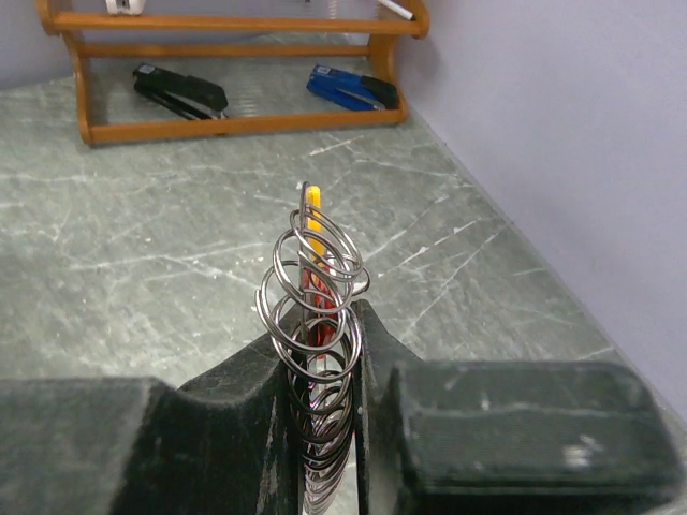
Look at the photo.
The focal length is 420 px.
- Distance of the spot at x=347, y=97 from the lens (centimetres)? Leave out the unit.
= 71.3
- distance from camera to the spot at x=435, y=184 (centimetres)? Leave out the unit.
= 69.8
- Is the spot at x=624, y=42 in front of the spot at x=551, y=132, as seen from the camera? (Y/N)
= Y
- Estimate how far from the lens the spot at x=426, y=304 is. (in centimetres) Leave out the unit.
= 58.8
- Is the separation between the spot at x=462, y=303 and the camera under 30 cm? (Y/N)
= N
